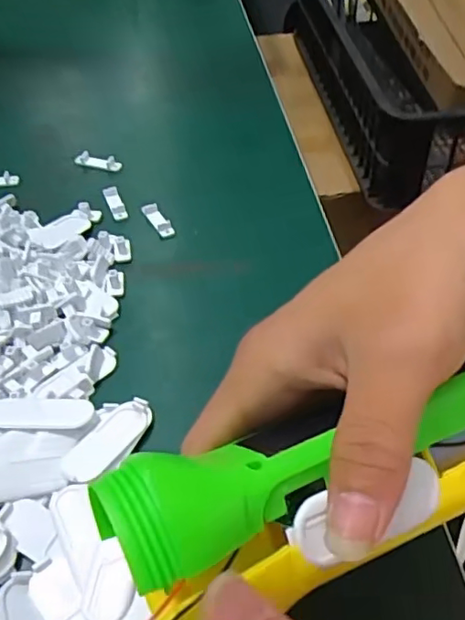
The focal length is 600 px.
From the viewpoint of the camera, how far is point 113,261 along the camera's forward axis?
0.386 metres

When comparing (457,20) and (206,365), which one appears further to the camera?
(457,20)

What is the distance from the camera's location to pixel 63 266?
1.206 feet

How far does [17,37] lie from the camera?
639 mm

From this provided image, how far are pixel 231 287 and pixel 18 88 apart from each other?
1.069 feet

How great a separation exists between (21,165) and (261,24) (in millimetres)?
1256

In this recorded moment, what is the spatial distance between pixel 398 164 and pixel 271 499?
617 millimetres

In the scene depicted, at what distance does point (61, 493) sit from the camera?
26.4 cm

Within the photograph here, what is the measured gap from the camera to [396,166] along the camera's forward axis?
70.2 cm

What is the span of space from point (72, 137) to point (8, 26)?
0.852 feet

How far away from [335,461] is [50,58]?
565 millimetres

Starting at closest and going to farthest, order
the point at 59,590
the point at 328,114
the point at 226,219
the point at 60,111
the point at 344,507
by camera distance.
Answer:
the point at 344,507 → the point at 59,590 → the point at 226,219 → the point at 60,111 → the point at 328,114

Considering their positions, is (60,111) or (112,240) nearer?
(112,240)

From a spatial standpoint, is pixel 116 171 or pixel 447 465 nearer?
pixel 447 465

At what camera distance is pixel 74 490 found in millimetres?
264

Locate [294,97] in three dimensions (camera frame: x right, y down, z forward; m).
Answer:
(0.099, -0.337, 0.964)

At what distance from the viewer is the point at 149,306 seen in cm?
35.7

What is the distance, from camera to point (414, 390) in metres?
0.158

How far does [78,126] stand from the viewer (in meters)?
0.500

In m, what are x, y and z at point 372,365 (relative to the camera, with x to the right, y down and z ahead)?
(0.039, 0.015, 0.163)

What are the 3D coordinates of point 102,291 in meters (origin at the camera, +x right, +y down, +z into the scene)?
(-0.078, -0.011, 0.364)

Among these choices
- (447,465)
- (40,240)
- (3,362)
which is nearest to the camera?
(447,465)

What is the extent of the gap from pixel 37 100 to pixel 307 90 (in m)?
0.545
